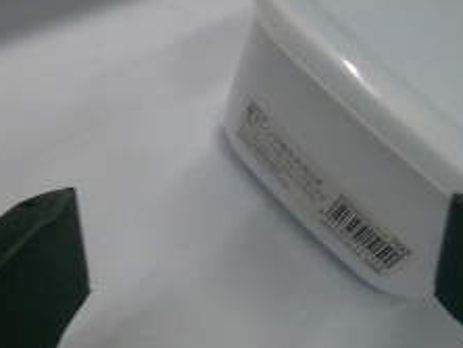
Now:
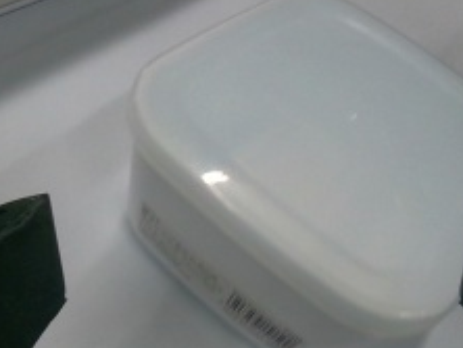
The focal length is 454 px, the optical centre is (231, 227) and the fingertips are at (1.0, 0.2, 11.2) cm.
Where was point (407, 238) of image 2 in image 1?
out of view
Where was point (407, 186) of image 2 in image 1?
out of view
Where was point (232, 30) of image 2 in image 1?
out of view
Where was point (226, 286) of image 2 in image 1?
[332, 191]
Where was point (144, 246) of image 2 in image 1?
[238, 157]
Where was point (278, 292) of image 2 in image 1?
[397, 190]
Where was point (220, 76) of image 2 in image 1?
out of view
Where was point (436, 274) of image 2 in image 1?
out of view
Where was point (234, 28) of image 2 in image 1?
out of view
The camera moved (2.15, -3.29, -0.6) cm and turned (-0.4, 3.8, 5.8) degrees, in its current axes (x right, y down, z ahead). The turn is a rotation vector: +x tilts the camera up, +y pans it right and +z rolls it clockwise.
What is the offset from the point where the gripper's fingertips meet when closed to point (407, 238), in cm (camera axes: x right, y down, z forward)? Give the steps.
Same point in image 1: out of view, so can't triangulate
Estimated depth ~ 12.8 cm
Right of the camera = (x - centre x) * depth / focal length = (407 - 231) * 12.8 / 454 = 5.0 cm
Down from the camera = (y - centre y) * depth / focal length = (238 - 227) * 12.8 / 454 = 0.3 cm
Offset = (right, down, depth) - fingertips = (5.0, 0.3, 12.8) - (1.0, 0.2, 11.2) = (4.0, 0.1, 1.6) cm
Between the fingers? no
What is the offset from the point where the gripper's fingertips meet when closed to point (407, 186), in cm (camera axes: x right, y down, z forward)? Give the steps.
Same point in image 1: out of view, so can't triangulate
Estimated depth ~ 13.9 cm
Right of the camera = (x - centre x) * depth / focal length = (407 - 231) * 13.9 / 454 = 5.4 cm
Down from the camera = (y - centre y) * depth / focal length = (186 - 227) * 13.9 / 454 = -1.3 cm
Offset = (right, down, depth) - fingertips = (5.4, -1.3, 13.9) - (1.0, 0.2, 11.2) = (4.4, -1.5, 2.7) cm
Between the fingers? no
